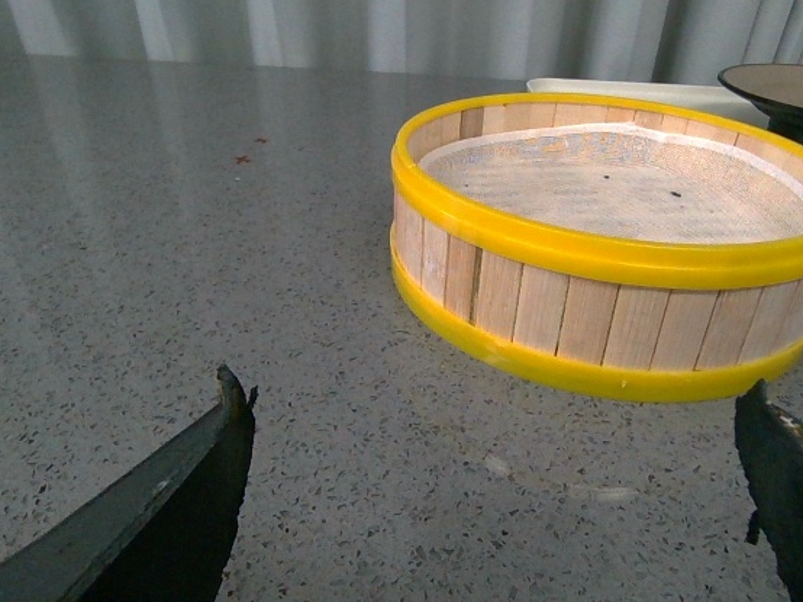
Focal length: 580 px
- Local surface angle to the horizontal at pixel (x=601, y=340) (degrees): 88
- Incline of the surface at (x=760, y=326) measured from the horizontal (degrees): 89
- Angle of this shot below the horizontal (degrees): 33
